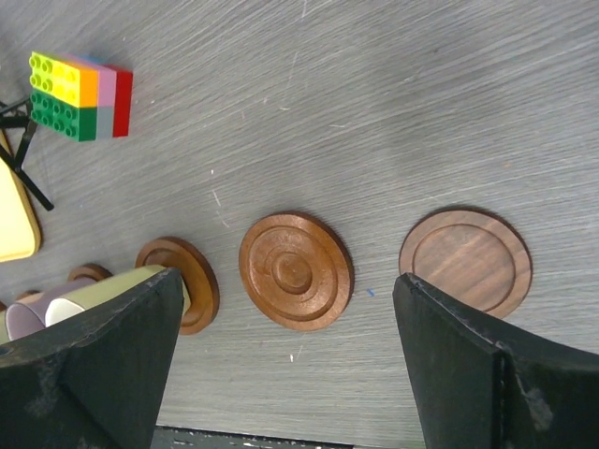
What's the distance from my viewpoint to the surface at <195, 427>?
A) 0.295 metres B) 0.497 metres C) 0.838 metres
B
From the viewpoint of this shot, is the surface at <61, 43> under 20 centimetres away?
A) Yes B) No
B
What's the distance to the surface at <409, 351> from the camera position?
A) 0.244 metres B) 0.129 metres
B
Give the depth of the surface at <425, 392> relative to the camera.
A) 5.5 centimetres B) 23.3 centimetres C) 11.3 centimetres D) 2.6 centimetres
C
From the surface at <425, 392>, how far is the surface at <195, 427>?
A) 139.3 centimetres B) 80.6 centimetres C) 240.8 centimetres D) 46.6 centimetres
D
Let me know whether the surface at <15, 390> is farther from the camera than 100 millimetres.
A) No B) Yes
A
